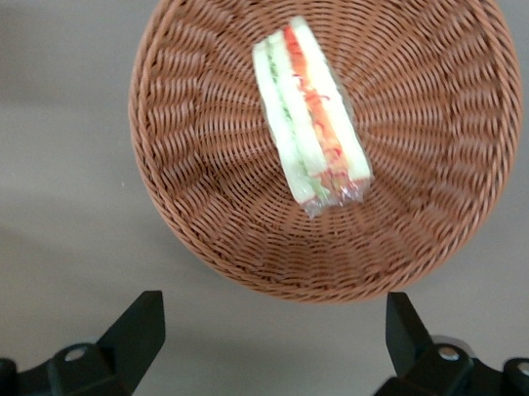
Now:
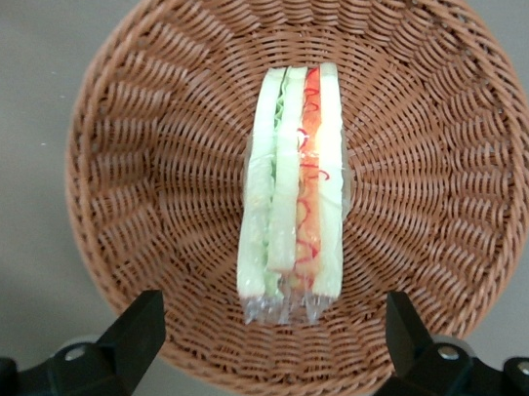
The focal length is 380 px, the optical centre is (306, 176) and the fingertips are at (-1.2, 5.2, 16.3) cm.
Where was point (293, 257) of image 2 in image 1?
[324, 161]
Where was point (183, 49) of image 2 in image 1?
[185, 63]
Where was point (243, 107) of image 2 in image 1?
[249, 85]
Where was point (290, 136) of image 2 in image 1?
[288, 83]
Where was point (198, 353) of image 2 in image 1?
[301, 284]
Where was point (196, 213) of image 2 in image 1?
[252, 183]
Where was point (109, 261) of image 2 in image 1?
[206, 242]
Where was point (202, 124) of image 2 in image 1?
[225, 113]
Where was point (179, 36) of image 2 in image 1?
[178, 54]
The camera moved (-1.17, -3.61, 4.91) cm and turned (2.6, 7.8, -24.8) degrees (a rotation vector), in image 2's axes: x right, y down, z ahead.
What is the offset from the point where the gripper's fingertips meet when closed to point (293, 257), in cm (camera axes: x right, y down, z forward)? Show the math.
Same point in image 1: (324, 161)
Lens distortion: small
With the camera's turn undone = (324, 161) rotated by (-2.6, -7.8, 24.8) degrees = (275, 176)
Parallax in y = 176 - 257 = -81 px
Pixels from centre = 176 - 176 = 0 px
Depth = (focal length * move down - pixels from centre * move ahead) / parallax = (380 * (-3.61) - 0 * 4.91) / (-81) = (-1371.8 - 0) / (-81) = -1371.8 / (-81) = 16.9 cm
Right of the camera = (x - centre x) * depth / focal length = (293 - 306) * 16.9 / 380 = -0.6 cm
Down from the camera = (y - centre y) * depth / focal length = (257 - 176) * 16.9 / 380 = 3.6 cm
Offset = (right, down, depth) - fingertips = (-0.6, 3.6, 16.9) - (-1.2, 5.2, 16.3) = (0.6, -1.6, 0.6) cm
Between the fingers? maybe
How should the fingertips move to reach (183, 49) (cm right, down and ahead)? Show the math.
Same point in image 1: (185, 63)
Lens distortion: small
With the camera's turn undone = (185, 63) rotated by (-2.6, -7.8, 24.8) degrees = (187, 24)
Parallax in y = 24 - 49 = -25 px
Pixels from centre = 24 - 176 = -152 px
Depth = (focal length * move down - pixels from centre * move ahead) / parallax = (380 * (-3.61) - (-152) * 4.91) / (-25) = (-1371.8 - (-746.32)) / (-25) = -625.48 / (-25) = 25.0 cm
Right of the camera = (x - centre x) * depth / focal length = (183 - 306) * 25.0 / 380 = -8.1 cm
Down from the camera = (y - centre y) * depth / focal length = (49 - 176) * 25.0 / 380 = -8.4 cm
Offset = (right, down, depth) - fingertips = (-8.1, -8.4, 25.0) - (-1.2, 5.2, 16.3) = (-6.9, -13.6, 8.7) cm
Between the fingers? no
